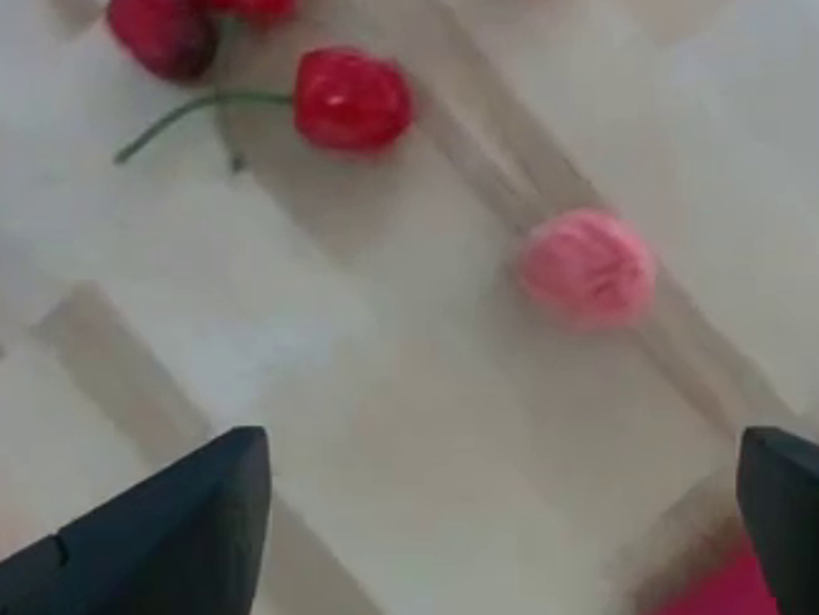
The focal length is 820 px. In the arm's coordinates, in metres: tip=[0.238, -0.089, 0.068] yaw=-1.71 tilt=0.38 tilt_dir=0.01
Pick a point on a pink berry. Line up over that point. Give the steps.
Pink berry: at (588, 270)
Going straight down, the gripper lands at: (518, 412)
Error right in the picture ≈ 0.014 m
Error up in the picture ≈ 0.031 m
Picture right, in the arm's axes = (cos(yaw), sin(yaw)) = (cos(-1.71), sin(-1.71)) = (-0.139, -0.990)
Picture up, in the arm's axes = (-sin(yaw), cos(yaw)) = (0.990, -0.139)
Move = error right × picture right + error up × picture up = 0.014 × (-0.139, -0.990) + 0.031 × (0.990, -0.139) = (0.029, -0.018) m
Goal = tip + move = (0.238, -0.089) + (0.029, -0.018) = (0.267, -0.107) m
Distance to move = √(0.029² + (-0.018)²) = 0.034 m
Lined up already (within 0.02 m)? 0.034 ≥ 0.02, so no
